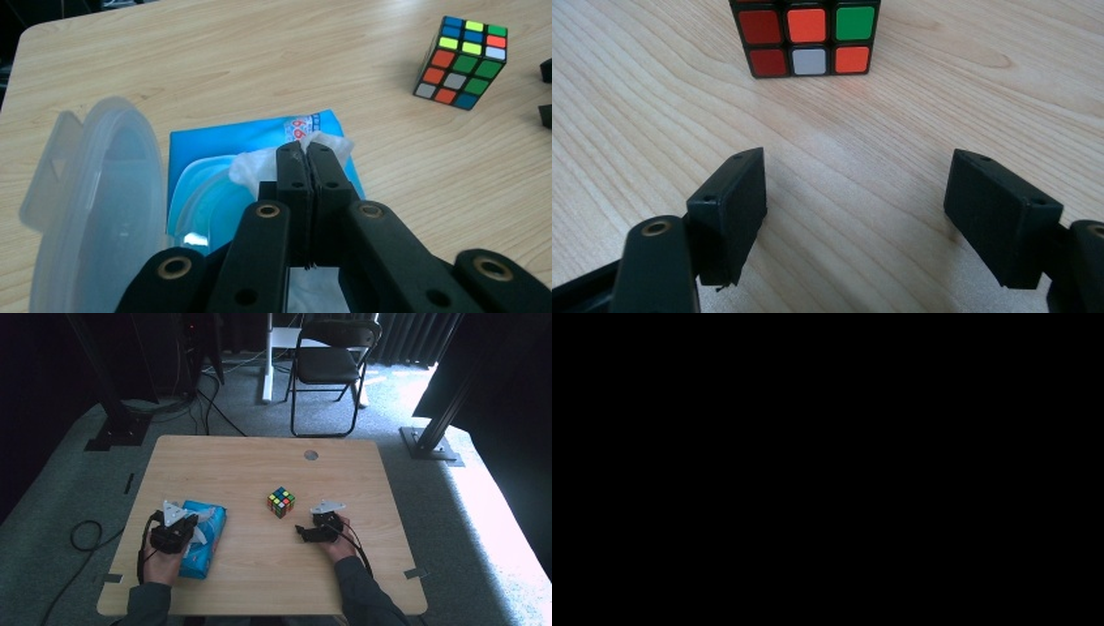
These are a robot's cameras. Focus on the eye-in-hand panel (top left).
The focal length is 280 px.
* **closer to camera (the pack seen at (261, 133) vs point (142, 294)):** point (142, 294)
* **farther from lens, point (281, 246) or point (500, 170):** point (500, 170)
* **depth to point (306, 42):** 34.4 cm
* **depth to point (150, 63):** 32.9 cm
* **point (469, 141) z distance from camera:** 25.3 cm
* **point (198, 222) depth estimate:** 13.0 cm
